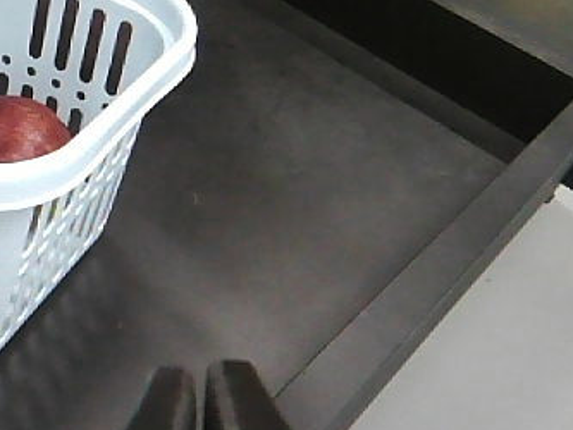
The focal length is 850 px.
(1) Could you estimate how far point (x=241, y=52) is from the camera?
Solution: ~71.9 centimeters
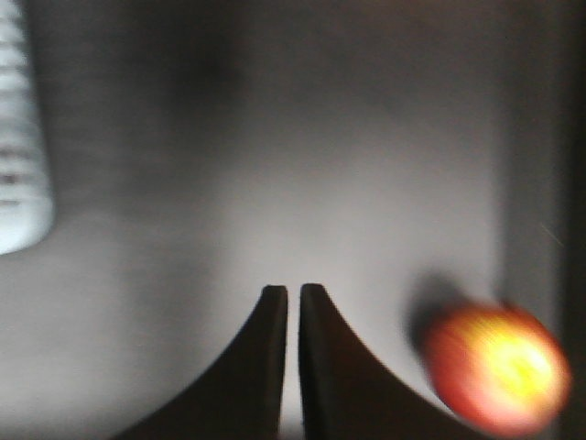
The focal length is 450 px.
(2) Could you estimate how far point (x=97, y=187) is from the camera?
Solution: ~26.4 centimeters
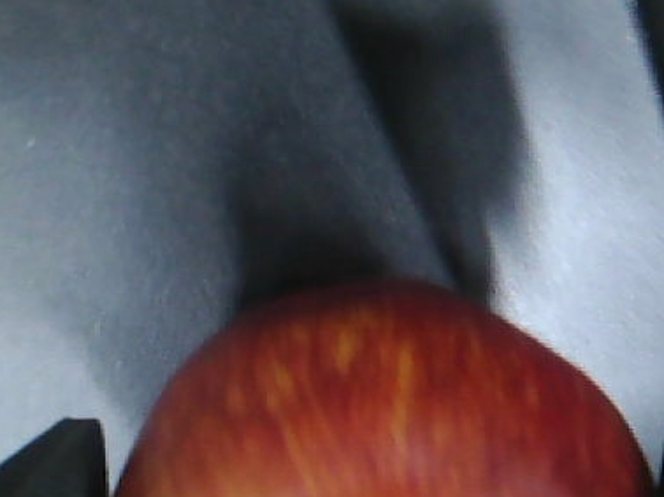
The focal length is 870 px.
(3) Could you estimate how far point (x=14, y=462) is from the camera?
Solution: ~10.5 centimeters
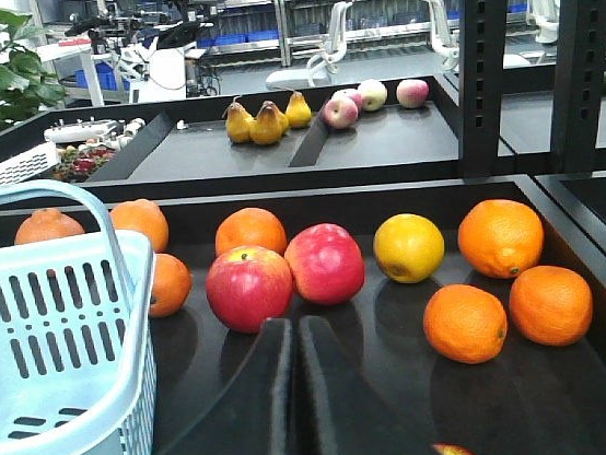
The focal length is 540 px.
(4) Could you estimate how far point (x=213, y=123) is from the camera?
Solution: ~156.0 centimeters
